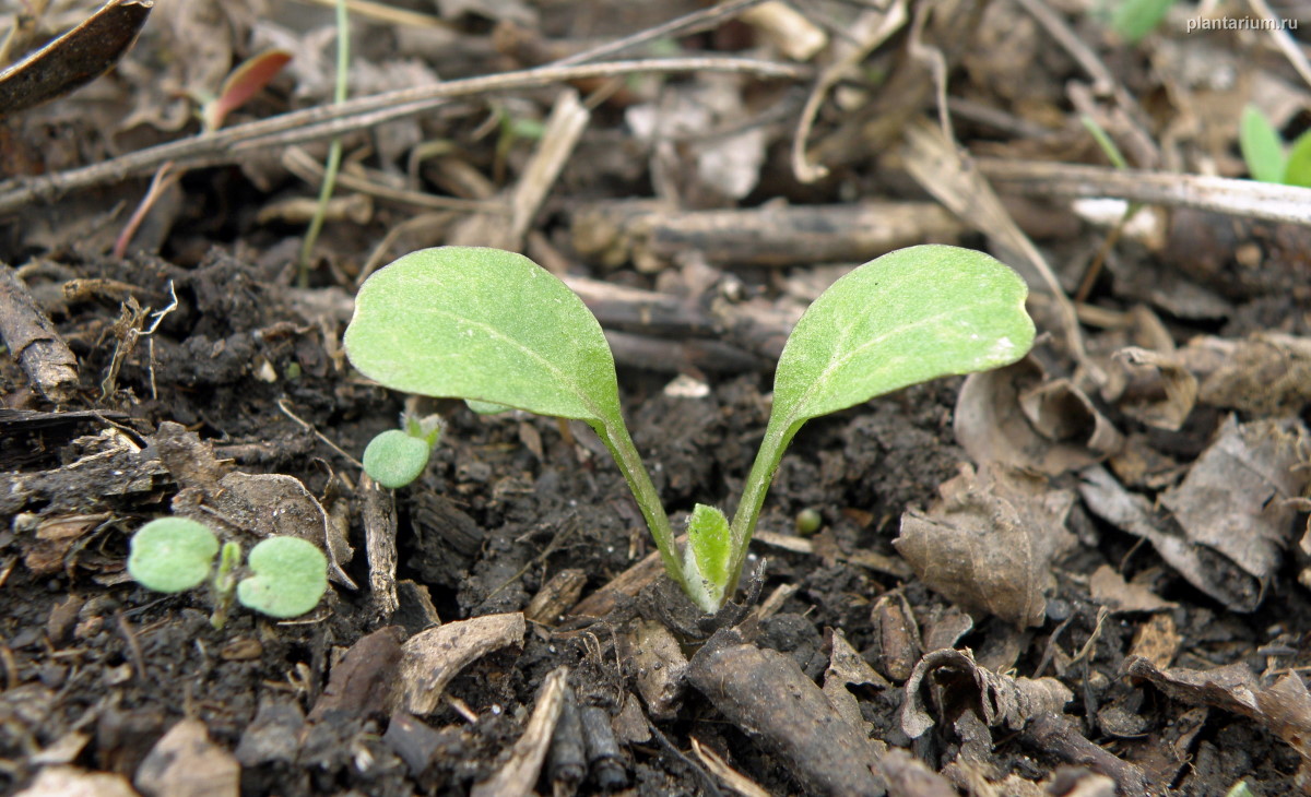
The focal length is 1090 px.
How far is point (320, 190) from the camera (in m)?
0.100
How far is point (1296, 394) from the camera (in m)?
0.083
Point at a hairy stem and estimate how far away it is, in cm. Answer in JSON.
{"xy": [644, 496], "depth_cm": 6.8}
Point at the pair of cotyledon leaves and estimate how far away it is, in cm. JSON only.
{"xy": [576, 366], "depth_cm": 6.7}
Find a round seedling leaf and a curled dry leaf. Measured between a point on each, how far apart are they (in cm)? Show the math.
Round seedling leaf: at (484, 333), depth ≈ 6.4 cm
Curled dry leaf: at (247, 500), depth ≈ 6.5 cm
Difference across the image ≈ 1.7 cm
Depth difference = 6.5 - 6.4 = 0.1 cm
Distance = sqrt(difference across the image^2 + depth difference^2) = sqrt(1.7^2 + 0.1^2) = 1.7 cm
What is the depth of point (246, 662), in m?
0.059
